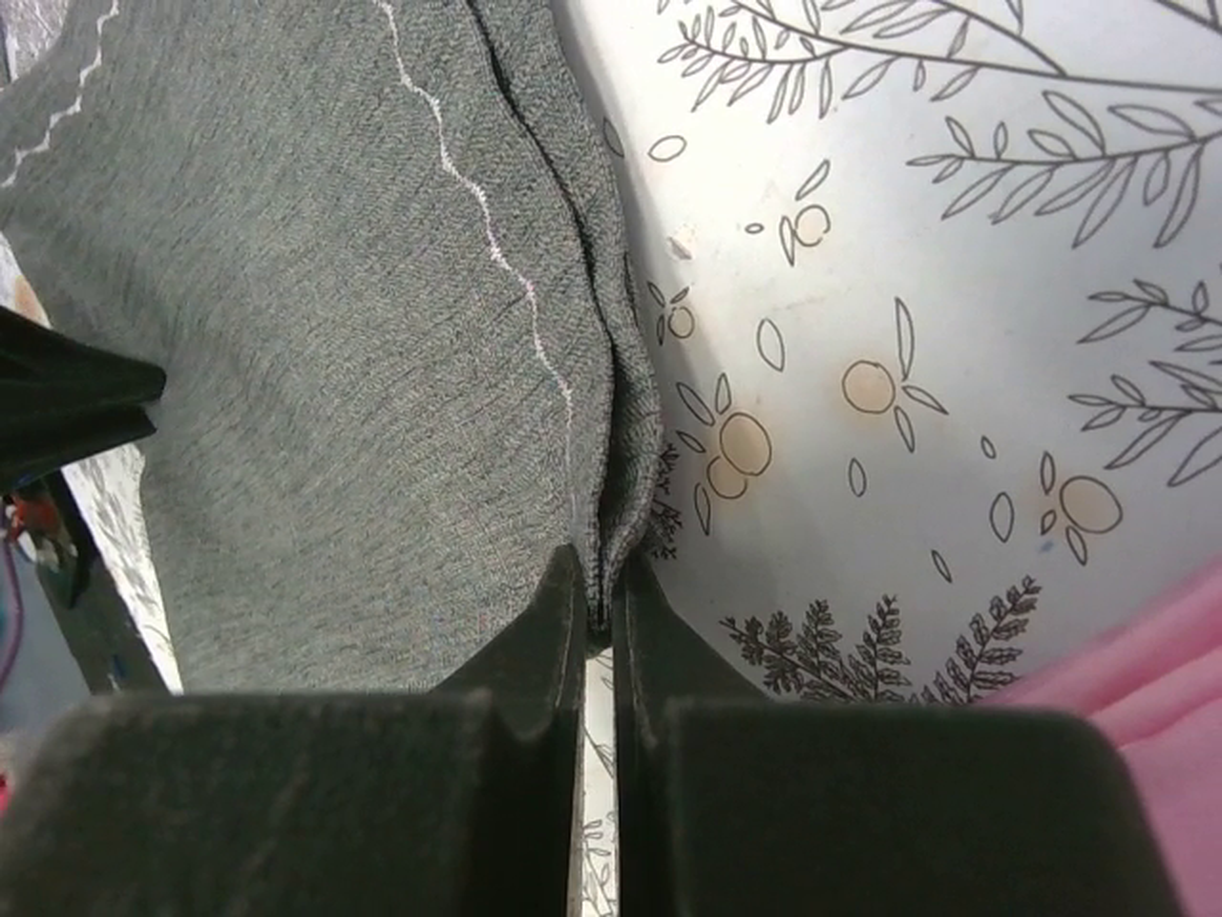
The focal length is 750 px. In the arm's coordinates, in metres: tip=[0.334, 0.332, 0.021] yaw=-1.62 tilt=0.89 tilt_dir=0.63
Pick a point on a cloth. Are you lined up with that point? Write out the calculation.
Cloth: pixel (1142, 682)
Spot straight below the gripper: (616, 558)
Gap right in the image ≈ 0.089 m
Gap up in the image ≈ 0.007 m (measured in the arm's xy plane; from this camera angle, the point appears below the landing spot)
Image right, in the arm's axes = (cos(yaw), sin(yaw)) = (cos(-1.62), sin(-1.62)) = (-0.049, -0.999)
Image up, in the arm's axes = (-sin(yaw), cos(yaw)) = (0.999, -0.049)
Move = gap right × image right + gap up × image up = 0.089 × (-0.049, -0.999) + 0.007 × (0.999, -0.049) = (0.003, -0.089) m
Target = tip + move = (0.334, 0.332) + (0.003, -0.089) = (0.337, 0.243) m
Length of the move = √(0.003² + (-0.089)²) = 0.089 m
Lined up (within 0.02 m)? 0.089 ≥ 0.02, so no
